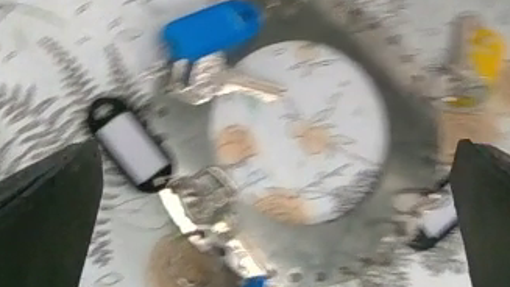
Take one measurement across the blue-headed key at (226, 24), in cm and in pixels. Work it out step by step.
Real size ~ 4.8 cm
Edge pixels: (166, 48), (261, 12)
Size in pixels = sqrt((261 - 166)**2 + (48 - 12)**2) = 102 px
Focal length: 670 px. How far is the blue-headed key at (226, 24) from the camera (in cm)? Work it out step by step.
Distance from the camera = focal length * real size / size in pixels = 670 * 4.8 / 102 = 31.5 cm
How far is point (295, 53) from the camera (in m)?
0.322
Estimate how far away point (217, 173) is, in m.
0.299
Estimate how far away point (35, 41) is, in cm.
29.1
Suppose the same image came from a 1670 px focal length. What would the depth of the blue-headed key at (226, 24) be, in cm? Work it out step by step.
Distance from the camera = focal length * real size / size in pixels = 1670 * 4.8 / 102 = 78.6 cm
